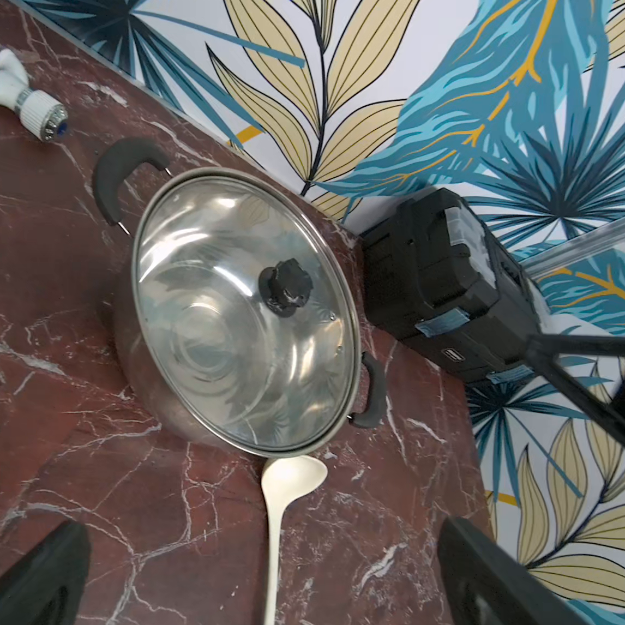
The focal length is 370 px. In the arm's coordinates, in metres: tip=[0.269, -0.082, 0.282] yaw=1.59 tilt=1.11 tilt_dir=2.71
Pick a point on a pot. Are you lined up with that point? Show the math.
Pot: at (236, 319)
Going straight down, the gripper lands at: (28, 526)
Error right in the picture ≈ 0.174 m
Error up in the picture ≈ 0.217 m
Picture right, in the arm's axes = (cos(yaw), sin(yaw)) = (cos(1.59), sin(1.59)) = (-0.019, 1.000)
Picture up, in the arm's axes = (-sin(yaw), cos(yaw)) = (-1.000, -0.019)
Move = error right · picture right + error up · picture up = 0.174 · (-0.019, 1.000) + 0.217 · (-1.000, -0.019) = (-0.220, 0.170) m
New position = tip + move = (0.269, -0.082) + (-0.220, 0.170) = (0.049, 0.088) m
Length of the move = √((-0.220)² + 0.170²) = 0.278 m
Lined up (within 0.02 m)? 0.278 ≥ 0.02, so no
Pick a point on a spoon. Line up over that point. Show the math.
Spoon: at (294, 475)
Going straight down, the gripper lands at: (28, 526)
Error right in the picture ≈ 0.242 m
Error up in the picture ≈ 0.046 m
Picture right, in the arm's axes = (cos(yaw), sin(yaw)) = (cos(1.59), sin(1.59)) = (-0.019, 1.000)
Picture up, in the arm's axes = (-sin(yaw), cos(yaw)) = (-1.000, -0.019)
Move = error right · picture right + error up · picture up = 0.242 · (-0.019, 1.000) + 0.046 · (-1.000, -0.019) = (-0.051, 0.241) m
New position = tip + move = (0.269, -0.082) + (-0.051, 0.241) = (0.218, 0.159) m
Length of the move = √((-0.051)² + 0.241²) = 0.246 m
Lined up already (within 0.02 m)? 0.246 ≥ 0.02, so no
